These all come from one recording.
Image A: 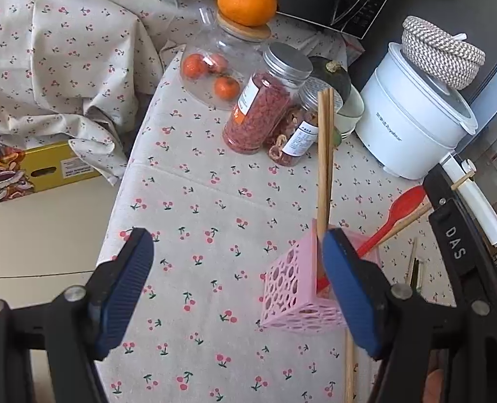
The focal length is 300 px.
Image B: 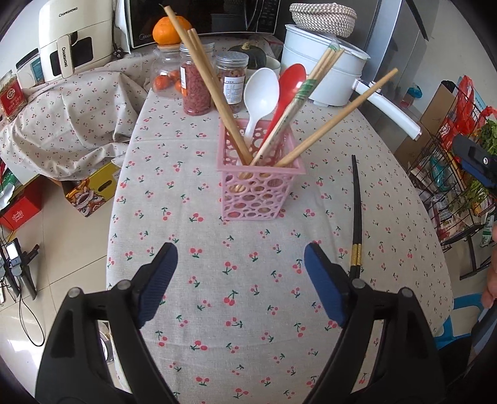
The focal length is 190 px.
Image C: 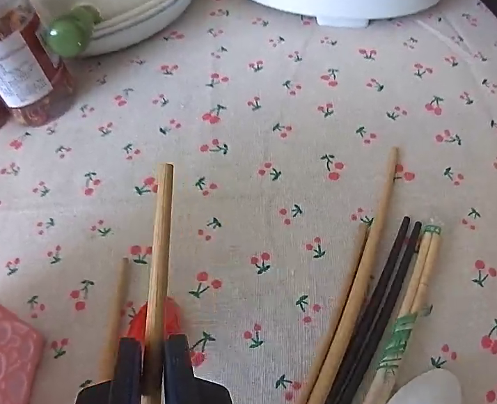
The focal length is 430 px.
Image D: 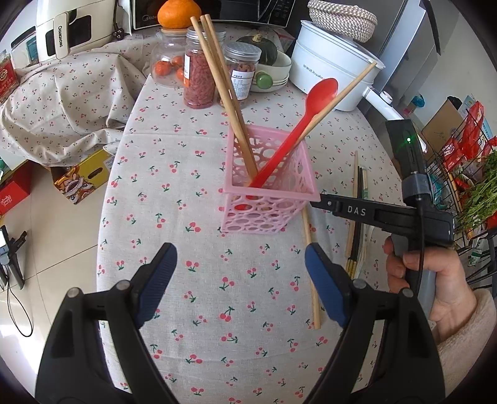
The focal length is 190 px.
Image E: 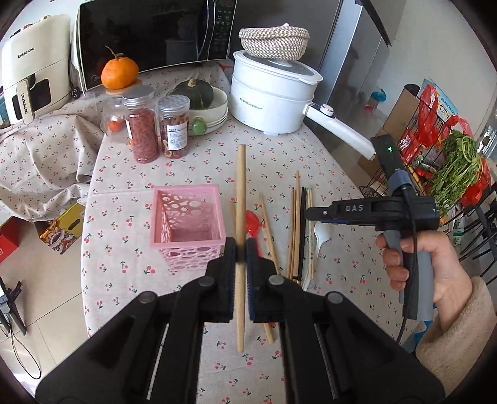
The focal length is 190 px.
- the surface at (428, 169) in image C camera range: 240 mm
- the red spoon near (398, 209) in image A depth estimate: 240 mm
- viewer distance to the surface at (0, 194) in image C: 265 mm
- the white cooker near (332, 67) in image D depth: 302 mm
